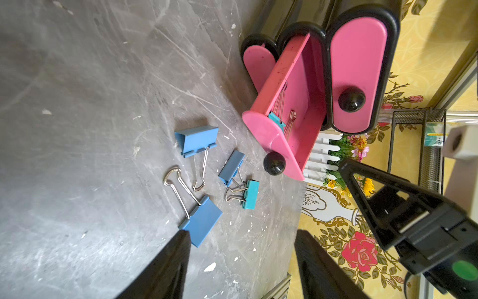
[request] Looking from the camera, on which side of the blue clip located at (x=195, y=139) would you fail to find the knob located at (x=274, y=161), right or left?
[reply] Left
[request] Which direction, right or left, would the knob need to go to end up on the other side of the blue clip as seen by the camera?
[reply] Left
